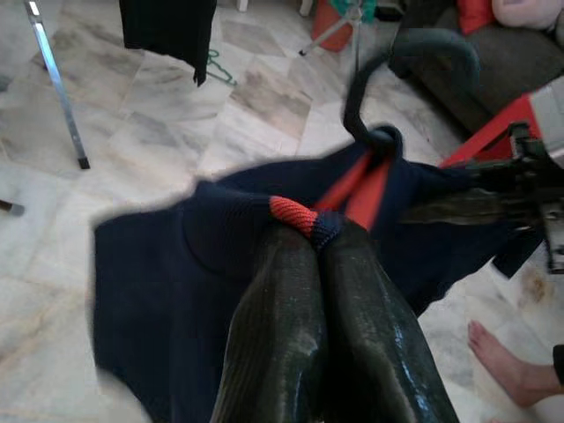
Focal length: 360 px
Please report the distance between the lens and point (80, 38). 1.191 m
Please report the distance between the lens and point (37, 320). 0.696 m
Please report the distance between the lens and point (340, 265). 0.067 m
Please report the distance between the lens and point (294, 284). 0.063 m
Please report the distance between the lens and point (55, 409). 0.627 m
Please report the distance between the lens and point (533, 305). 1.187 m
